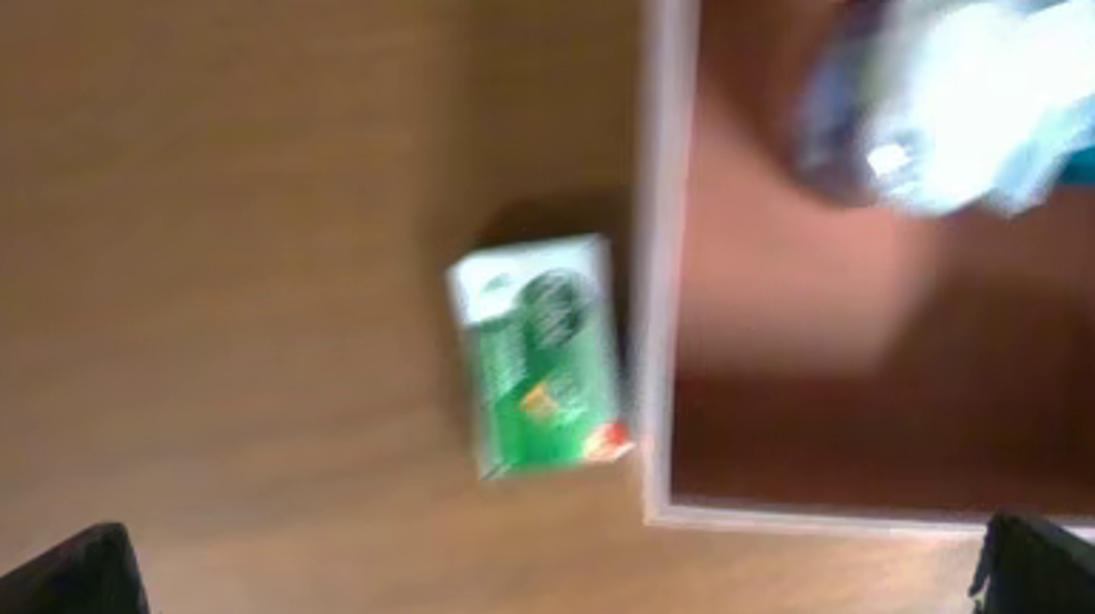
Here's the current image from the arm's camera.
What gripper opening do I need for the green packet? about 5.7 cm
